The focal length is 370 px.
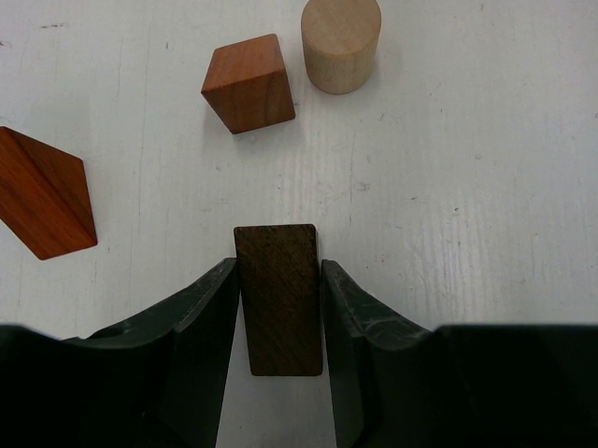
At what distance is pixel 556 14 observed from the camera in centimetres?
15.4

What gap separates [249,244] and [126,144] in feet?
0.270

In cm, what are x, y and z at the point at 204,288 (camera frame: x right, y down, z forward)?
(-2.6, 1.8, 10.8)

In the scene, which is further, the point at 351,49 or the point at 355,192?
the point at 355,192

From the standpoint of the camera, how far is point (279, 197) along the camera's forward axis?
159 millimetres

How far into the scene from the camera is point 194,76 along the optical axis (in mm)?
169

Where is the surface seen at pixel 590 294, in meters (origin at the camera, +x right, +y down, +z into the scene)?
(0.117, 0.026, 0.141)

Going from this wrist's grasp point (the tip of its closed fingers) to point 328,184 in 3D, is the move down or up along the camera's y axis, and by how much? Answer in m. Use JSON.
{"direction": "up", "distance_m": 0.035}

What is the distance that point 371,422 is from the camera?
0.061 meters

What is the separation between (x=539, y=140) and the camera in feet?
0.490

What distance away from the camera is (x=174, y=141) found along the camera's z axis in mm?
167

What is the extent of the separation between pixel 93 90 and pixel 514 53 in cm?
19.0

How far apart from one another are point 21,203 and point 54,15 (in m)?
0.102

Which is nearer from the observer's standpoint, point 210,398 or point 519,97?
point 210,398

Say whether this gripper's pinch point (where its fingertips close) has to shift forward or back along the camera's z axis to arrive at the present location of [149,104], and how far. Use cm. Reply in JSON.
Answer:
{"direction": "forward", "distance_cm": 2.0}

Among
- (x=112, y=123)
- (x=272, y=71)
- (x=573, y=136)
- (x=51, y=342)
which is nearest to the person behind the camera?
(x=51, y=342)

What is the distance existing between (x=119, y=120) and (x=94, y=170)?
26 millimetres

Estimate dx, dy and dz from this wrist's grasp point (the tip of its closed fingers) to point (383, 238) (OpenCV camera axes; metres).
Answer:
(0.043, -0.012, 0.003)

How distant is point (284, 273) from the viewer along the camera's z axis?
0.452ft

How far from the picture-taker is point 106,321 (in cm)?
16.2

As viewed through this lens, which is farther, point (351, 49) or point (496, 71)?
point (496, 71)

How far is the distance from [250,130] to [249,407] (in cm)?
11.8

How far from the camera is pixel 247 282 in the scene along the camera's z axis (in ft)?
0.460

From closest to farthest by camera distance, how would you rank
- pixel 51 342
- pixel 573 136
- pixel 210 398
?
pixel 51 342, pixel 210 398, pixel 573 136

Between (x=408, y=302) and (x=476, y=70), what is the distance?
0.337 feet

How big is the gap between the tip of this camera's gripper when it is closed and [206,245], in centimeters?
3.5

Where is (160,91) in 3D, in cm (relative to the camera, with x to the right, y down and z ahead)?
(-6.1, -6.3, 17.0)
